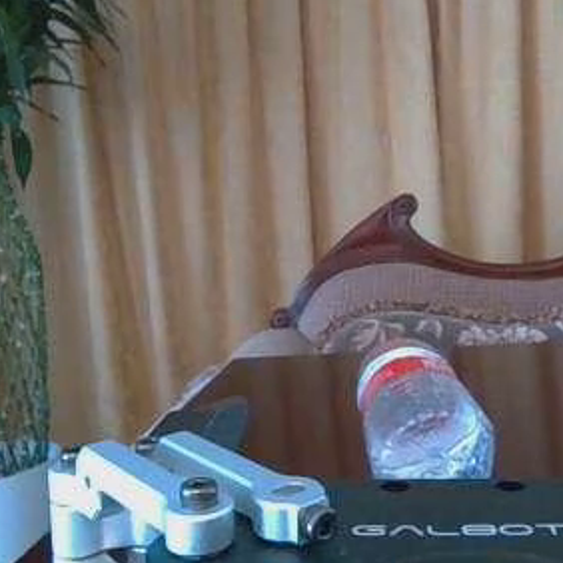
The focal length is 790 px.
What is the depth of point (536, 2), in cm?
236.8
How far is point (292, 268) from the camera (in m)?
2.465
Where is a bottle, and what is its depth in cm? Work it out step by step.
Position in the image: (424, 412)
Edge pixels: (360, 413), (484, 413)
Apparent size = 484 − 360 = 124 px
True size ≈ 6.8 cm
Distance = focal length × true size / apparent size = 790 × 6.8 / 124 = 43.3 cm
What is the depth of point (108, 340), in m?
2.494
